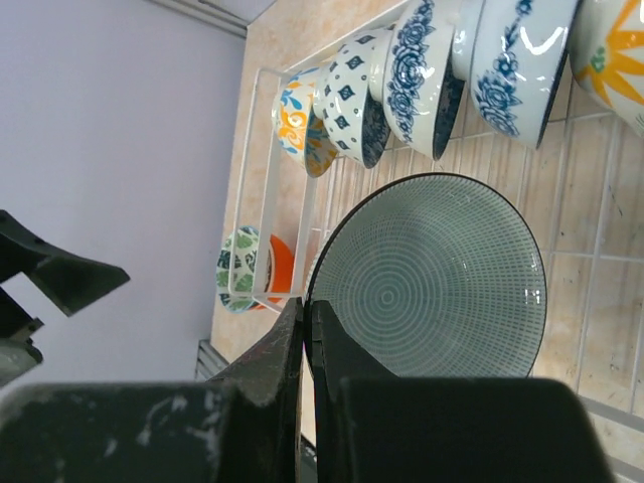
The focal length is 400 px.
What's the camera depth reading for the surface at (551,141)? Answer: About 297 millimeters
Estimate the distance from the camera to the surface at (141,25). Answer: About 786 millimeters
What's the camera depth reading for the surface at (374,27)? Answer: About 317 millimeters
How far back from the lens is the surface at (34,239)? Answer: About 315 millimeters
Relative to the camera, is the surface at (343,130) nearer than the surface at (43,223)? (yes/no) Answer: Yes
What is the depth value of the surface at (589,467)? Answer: About 30 millimeters
